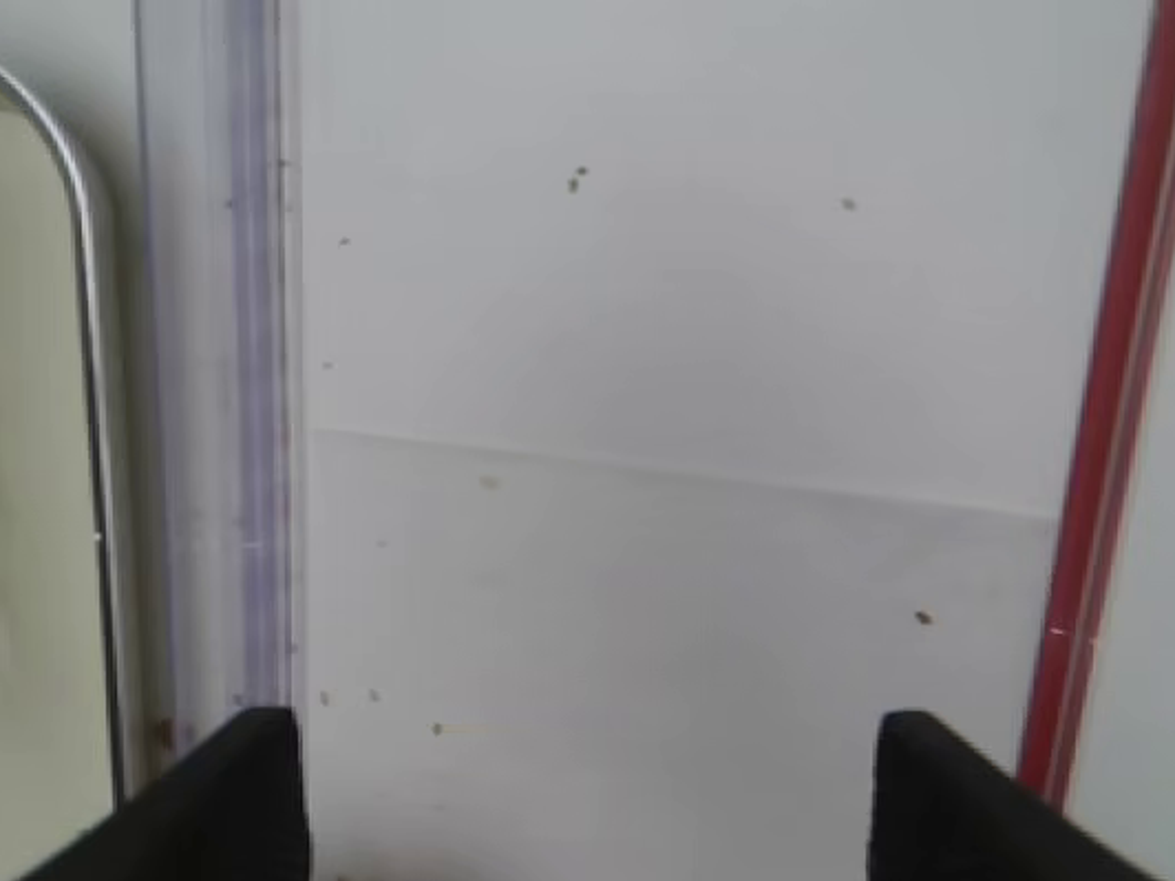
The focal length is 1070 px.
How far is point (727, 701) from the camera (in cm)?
22.6
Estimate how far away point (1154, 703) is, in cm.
21.8
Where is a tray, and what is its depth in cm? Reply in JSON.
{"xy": [91, 334], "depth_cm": 21.4}
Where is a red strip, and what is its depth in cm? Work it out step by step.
Location: (1103, 440)
Opposite edges: (1083, 394), (1144, 405)
Apparent size = sqrt((1144 - 1083)^2 + (405 - 394)^2) = 62 px
Physical size: about 1.1 cm
Depth = focal length * physical size / apparent size = 1070 * 1.1 / 62 = 19.0 cm
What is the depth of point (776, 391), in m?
0.21
